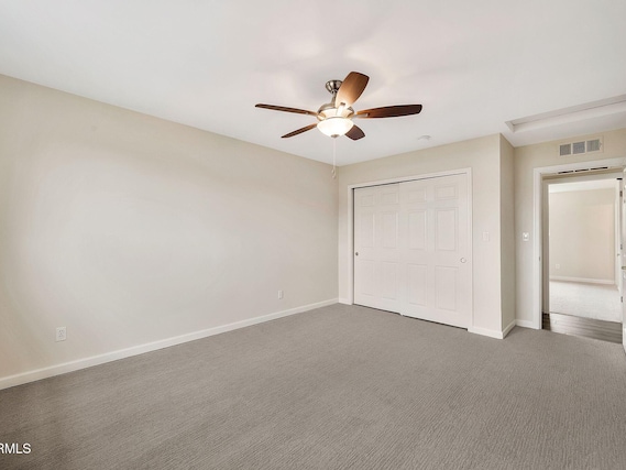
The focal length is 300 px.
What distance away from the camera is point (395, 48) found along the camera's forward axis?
2.06 meters

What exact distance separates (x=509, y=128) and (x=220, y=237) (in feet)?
12.2

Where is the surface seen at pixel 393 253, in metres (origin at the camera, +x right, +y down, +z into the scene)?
(1.27, 0.30, 4.78)

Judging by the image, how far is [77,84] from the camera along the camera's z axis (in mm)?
2493

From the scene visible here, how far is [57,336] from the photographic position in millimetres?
2570

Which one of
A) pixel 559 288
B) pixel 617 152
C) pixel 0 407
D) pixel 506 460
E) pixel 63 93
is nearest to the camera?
pixel 506 460

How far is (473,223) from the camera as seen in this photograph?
393cm

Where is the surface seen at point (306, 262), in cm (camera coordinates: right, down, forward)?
(-12, 45, 485)

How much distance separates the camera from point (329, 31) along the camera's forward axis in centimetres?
187

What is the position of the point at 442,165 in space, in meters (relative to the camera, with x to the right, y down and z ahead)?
(1.80, -0.96, 4.19)

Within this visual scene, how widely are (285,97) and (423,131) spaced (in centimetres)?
184

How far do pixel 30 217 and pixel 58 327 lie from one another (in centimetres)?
99

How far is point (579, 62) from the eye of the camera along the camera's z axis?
7.34ft

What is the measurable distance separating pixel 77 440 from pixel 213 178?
2755 millimetres

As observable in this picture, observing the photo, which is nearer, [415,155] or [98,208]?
[98,208]

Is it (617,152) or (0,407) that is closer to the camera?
(0,407)

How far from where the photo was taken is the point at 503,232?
12.5 feet

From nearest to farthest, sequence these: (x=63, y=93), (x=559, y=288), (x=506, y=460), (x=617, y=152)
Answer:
1. (x=506, y=460)
2. (x=63, y=93)
3. (x=617, y=152)
4. (x=559, y=288)

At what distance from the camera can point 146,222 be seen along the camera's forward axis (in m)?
3.13

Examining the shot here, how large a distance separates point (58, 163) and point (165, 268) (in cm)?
137

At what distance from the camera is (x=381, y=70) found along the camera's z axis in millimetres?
2330

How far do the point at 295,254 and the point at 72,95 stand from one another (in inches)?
127

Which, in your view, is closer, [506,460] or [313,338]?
[506,460]
